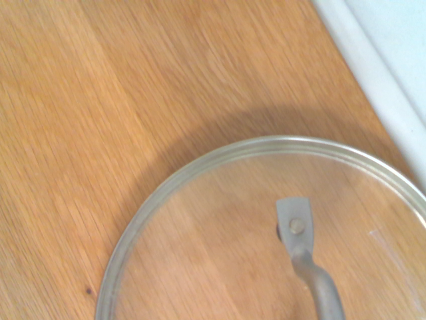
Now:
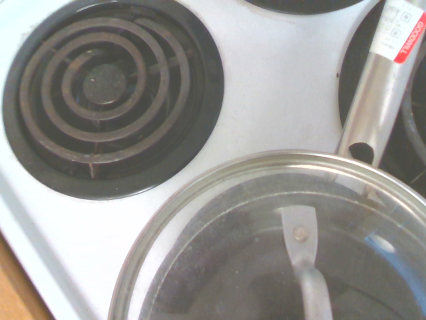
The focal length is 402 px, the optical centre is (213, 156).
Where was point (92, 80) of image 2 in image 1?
out of view
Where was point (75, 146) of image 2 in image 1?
out of view
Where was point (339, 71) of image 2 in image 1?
out of view
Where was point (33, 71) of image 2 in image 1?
out of view
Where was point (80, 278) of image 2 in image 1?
[407, 71]
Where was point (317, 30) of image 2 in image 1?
out of view
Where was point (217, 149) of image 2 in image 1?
out of view
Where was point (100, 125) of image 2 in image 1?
out of view
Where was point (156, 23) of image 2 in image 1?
out of view
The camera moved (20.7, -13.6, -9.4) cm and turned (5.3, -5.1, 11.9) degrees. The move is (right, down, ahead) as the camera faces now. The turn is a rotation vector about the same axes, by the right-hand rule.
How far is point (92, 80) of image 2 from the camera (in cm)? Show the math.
Match in image 1: out of view, so can't triangulate
Depth by eye ~ 33.5 cm
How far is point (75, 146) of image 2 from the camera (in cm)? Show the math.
Match in image 1: out of view, so can't triangulate
Depth by eye ~ 32.0 cm
